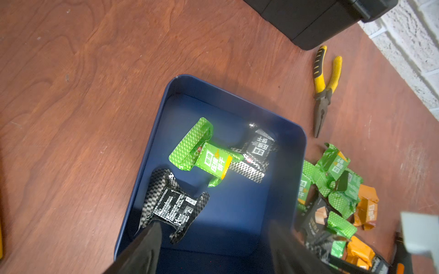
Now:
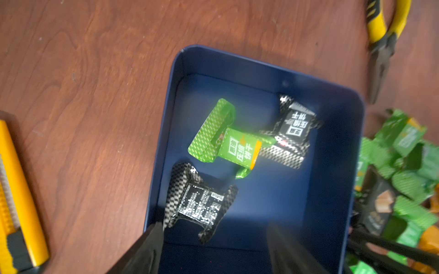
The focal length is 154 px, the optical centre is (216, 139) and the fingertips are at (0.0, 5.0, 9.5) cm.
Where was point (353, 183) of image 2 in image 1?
[297, 197]
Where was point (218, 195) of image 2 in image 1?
[192, 200]
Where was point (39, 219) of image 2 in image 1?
[0, 213]
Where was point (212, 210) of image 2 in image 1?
[185, 213]
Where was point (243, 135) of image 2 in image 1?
[218, 150]
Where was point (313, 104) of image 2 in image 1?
[273, 132]
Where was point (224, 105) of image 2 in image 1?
[204, 123]
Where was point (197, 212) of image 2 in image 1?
[171, 214]
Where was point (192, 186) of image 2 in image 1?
[169, 190]
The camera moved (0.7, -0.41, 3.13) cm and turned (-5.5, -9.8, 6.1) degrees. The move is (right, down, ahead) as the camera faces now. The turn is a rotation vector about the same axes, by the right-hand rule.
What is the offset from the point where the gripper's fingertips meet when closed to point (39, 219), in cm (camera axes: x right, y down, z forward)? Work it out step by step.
In image 1: (0, 213)
Lens distortion: small
Corrected for the turn = (0, 213) rotated by (5.5, 9.8, -6.1) degrees = (76, 201)
Shift in x = 76 - 39 = 37 px
Pixels from centre = 76 - 216 = -140 px
Depth = (focal length × move right - pixels from centre × move ahead) / shift = (154 × 0.7 - (-140) × 3.13) / 37 = (107.8 - (-438.2)) / 37 = 546 / 37 = 14.8 cm
Right of the camera ≈ -17.1 cm
Down from the camera ≈ 7.2 cm
From the fingertips = (right, down, depth) - fingertips = (-17.1, 7.2, 14.8) - (0.0, 5.0, 9.5) = (-17.1, 2.2, 5.3) cm
Between the fingers? no
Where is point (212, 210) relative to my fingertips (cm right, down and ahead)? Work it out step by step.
In image 1: (185, 213)
Lens distortion: small
Corrected for the turn = (185, 213) rotated by (5.5, 9.8, -6.1) degrees = (219, 196)
Shift in y = 196 - 210 = -14 px
Pixels from centre = 196 - 139 = 57 px
Depth = (focal length × move down - pixels from centre × move ahead) / shift = (154 × (-0.41) - 57 × 3.13) / (-14) = (-63.14 - 178.41) / (-14) = -241.55 / (-14) = 17.3 cm
Right of the camera ≈ -0.5 cm
Down from the camera ≈ 7.5 cm
From the fingertips = (right, down, depth) - fingertips = (-0.5, 7.5, 17.3) - (0.0, 5.0, 9.5) = (-0.5, 2.5, 7.8) cm
Between the fingers? no
